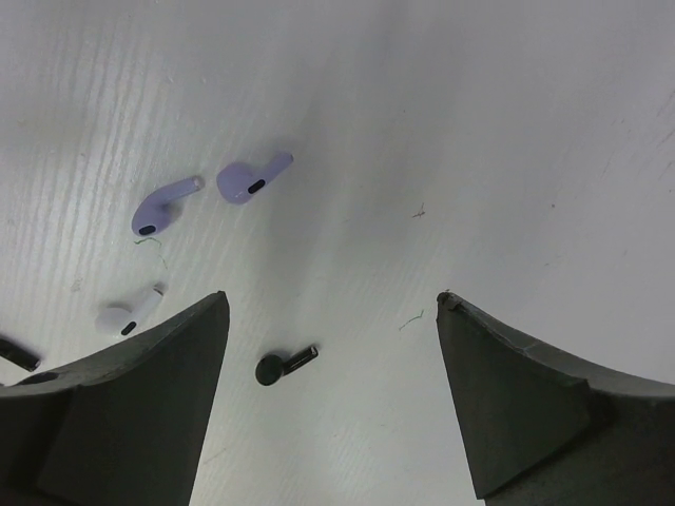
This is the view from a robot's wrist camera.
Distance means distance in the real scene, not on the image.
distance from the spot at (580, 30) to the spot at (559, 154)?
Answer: approx. 5.3 centimeters
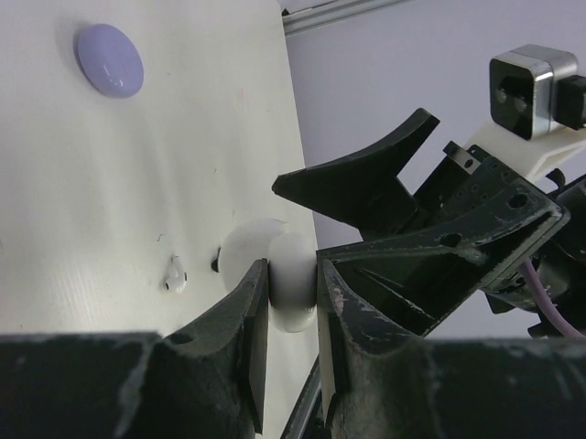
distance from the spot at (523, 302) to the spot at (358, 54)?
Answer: approx. 66.2 centimeters
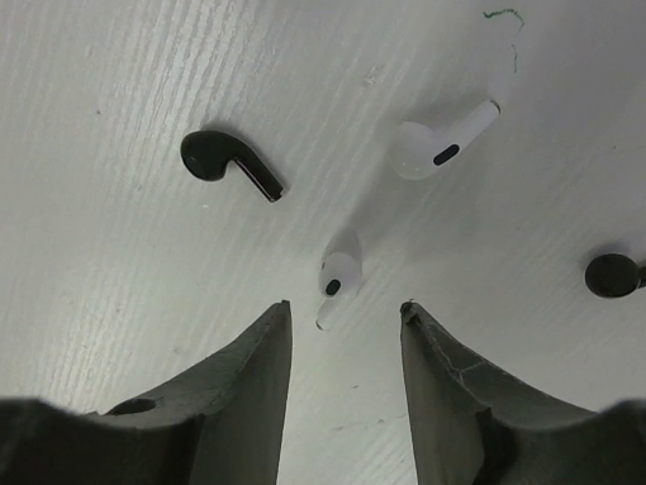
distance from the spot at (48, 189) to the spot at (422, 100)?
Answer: approx. 12.4 centimeters
